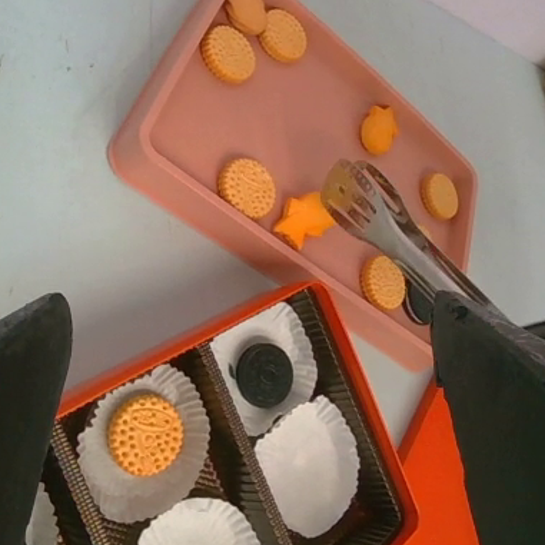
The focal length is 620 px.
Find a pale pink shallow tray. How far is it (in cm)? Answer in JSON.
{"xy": [281, 120], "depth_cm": 52.1}
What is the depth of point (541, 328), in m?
0.328
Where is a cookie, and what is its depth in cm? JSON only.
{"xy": [145, 435], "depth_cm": 38.1}
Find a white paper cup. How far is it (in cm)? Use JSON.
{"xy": [200, 537], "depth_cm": 38.9}
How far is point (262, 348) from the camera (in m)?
0.451
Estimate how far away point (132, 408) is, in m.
0.379
